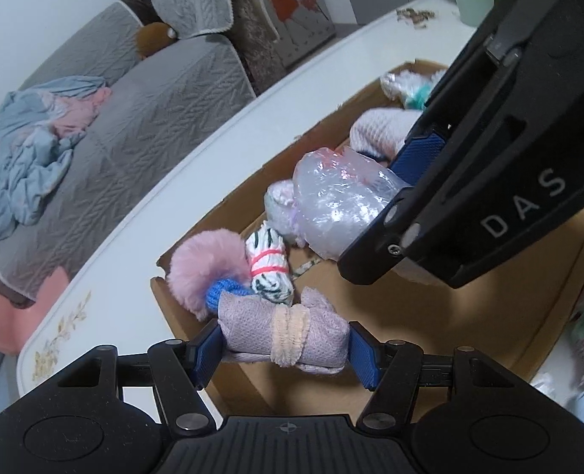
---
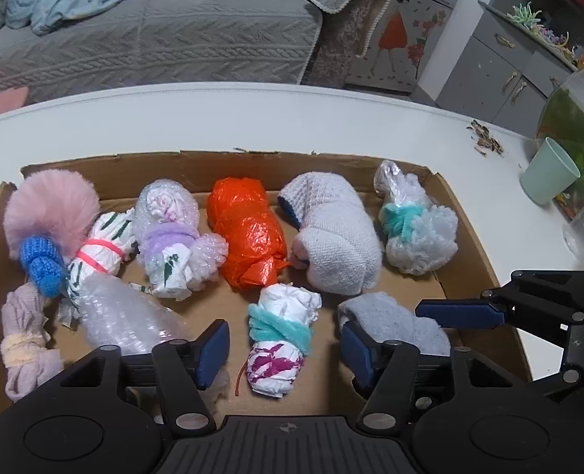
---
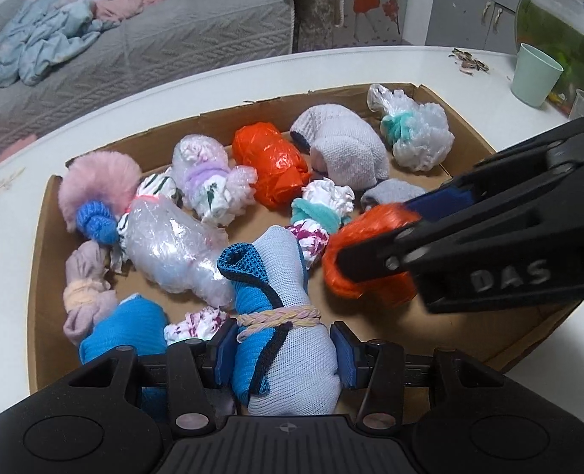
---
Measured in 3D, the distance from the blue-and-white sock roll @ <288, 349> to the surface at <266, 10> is 40.8 in.
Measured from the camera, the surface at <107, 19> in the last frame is 28.8 in away.
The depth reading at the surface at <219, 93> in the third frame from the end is 38.1 in.
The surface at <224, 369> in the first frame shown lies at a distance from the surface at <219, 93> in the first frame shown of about 39.2 in.
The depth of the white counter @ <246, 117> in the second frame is 11.5 in.
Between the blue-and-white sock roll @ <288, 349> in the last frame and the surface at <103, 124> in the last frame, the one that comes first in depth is the blue-and-white sock roll @ <288, 349> in the last frame.
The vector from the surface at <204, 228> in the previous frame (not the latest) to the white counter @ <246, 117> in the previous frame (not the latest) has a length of 5.9 in.
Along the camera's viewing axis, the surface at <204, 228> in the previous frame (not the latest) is 7.7 in out.
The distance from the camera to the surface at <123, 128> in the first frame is 32.7 in.
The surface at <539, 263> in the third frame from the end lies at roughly 6.6 in from the camera.
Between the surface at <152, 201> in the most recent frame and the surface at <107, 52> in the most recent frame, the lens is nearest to the surface at <152, 201> in the most recent frame.
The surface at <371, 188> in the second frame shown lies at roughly 9.3 in from the camera.
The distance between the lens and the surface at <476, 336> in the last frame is 6.4 in.
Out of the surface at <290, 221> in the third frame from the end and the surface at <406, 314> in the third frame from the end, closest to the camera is the surface at <406, 314> in the third frame from the end.
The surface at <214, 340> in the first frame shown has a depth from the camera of 4.6 in.
